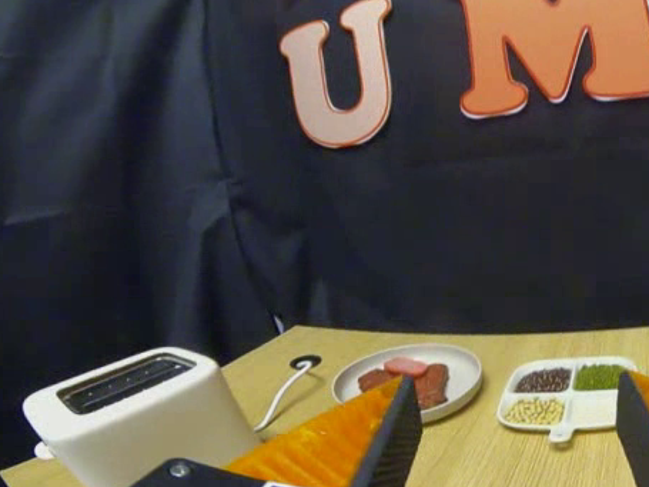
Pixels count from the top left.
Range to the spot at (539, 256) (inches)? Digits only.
29.0
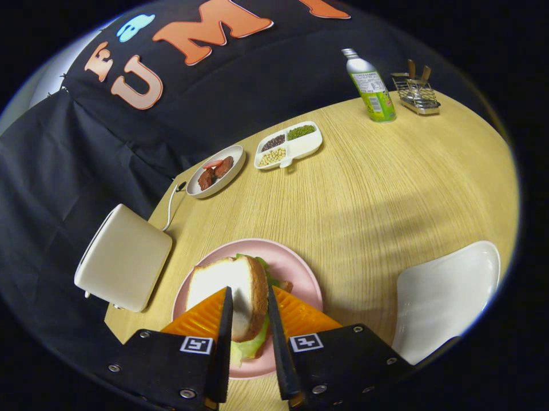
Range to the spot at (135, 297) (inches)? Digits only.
9.7
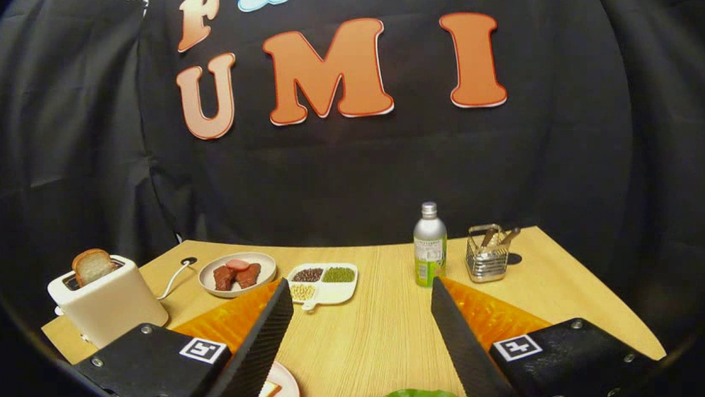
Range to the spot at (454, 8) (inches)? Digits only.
22.8
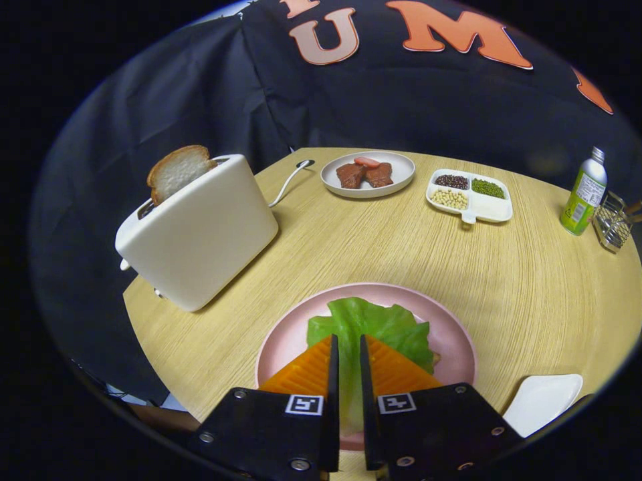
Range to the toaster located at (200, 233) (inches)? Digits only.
9.8
